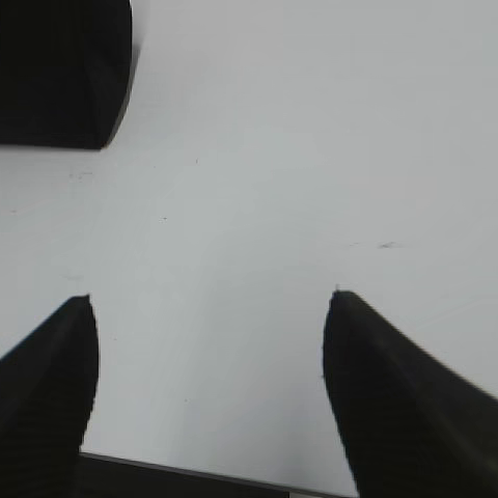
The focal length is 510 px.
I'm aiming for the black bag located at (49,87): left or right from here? left
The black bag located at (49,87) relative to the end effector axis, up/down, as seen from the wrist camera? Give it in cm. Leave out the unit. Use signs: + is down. -1.0
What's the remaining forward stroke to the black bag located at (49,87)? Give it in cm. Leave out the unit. 31.1
